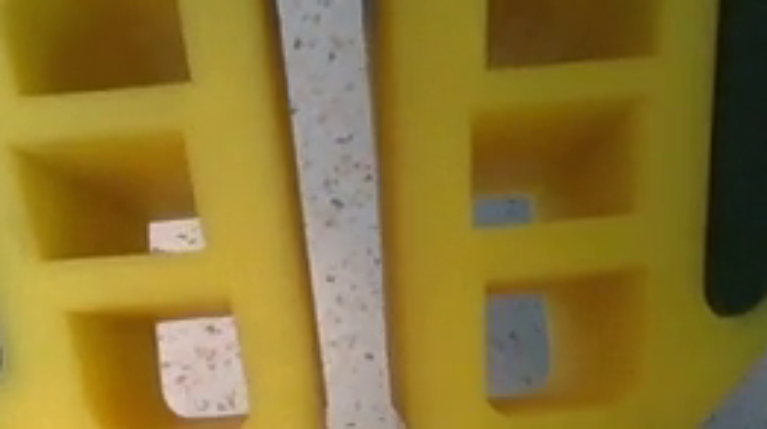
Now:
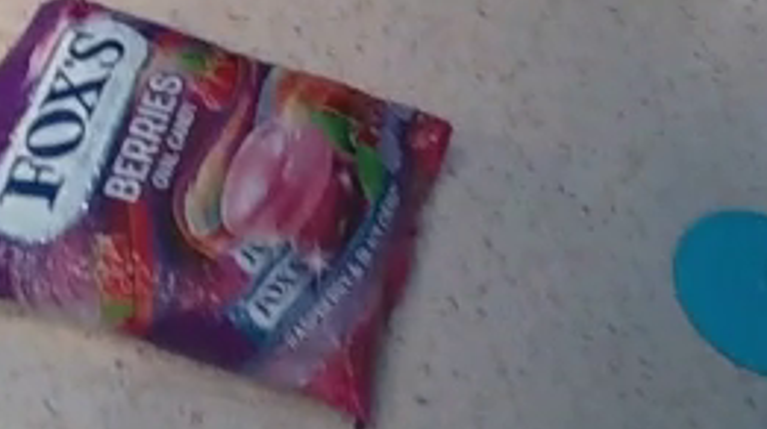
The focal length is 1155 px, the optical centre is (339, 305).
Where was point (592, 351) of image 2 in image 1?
out of view
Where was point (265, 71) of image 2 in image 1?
out of view
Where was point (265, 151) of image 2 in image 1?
out of view
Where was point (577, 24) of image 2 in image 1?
out of view
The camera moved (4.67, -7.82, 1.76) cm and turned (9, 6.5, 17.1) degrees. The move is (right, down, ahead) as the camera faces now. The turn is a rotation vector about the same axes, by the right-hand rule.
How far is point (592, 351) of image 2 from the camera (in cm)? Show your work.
Same point in image 1: out of view, so can't triangulate
Estimated depth: about 41.4 cm
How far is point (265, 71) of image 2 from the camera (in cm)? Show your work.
Same point in image 1: out of view, so can't triangulate
Estimated depth: about 40.8 cm
